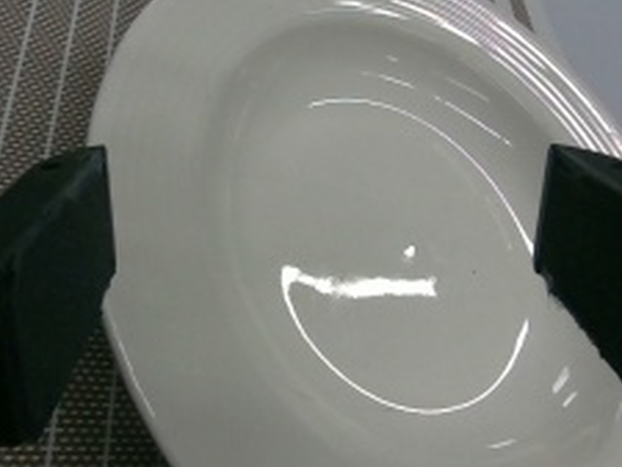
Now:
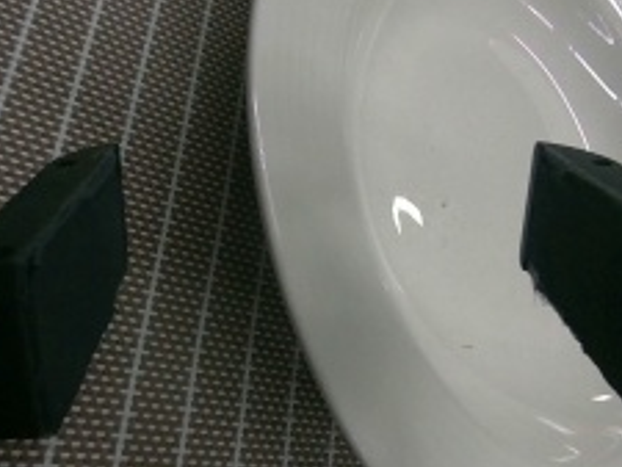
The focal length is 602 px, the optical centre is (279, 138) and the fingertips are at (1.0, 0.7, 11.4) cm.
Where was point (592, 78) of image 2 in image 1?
[481, 128]
